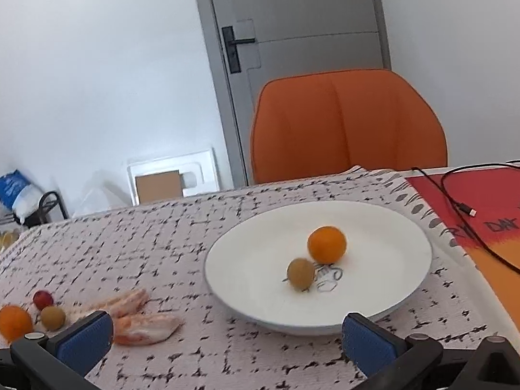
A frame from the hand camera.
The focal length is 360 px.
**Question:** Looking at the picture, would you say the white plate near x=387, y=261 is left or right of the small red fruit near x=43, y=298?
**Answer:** right

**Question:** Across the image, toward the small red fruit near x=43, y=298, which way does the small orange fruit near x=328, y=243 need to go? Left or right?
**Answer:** left

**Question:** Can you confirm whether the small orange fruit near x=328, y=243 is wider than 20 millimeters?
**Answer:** yep

